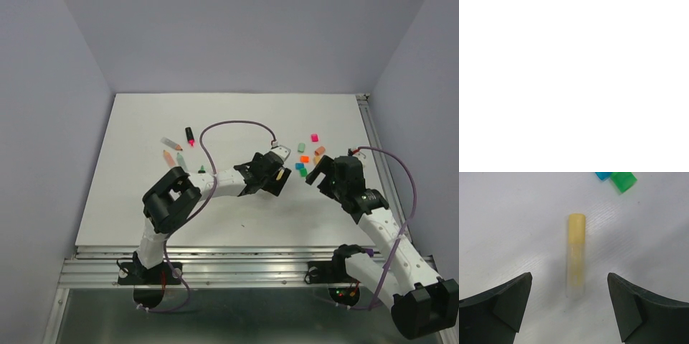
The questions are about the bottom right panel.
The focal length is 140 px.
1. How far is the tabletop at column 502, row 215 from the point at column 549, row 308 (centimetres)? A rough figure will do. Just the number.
15
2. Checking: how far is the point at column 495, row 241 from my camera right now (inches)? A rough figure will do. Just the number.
8
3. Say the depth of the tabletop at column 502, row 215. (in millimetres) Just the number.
201
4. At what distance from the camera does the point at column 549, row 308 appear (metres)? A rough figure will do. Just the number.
0.21
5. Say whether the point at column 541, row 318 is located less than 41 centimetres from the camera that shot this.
Yes.
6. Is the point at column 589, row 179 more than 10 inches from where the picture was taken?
No.
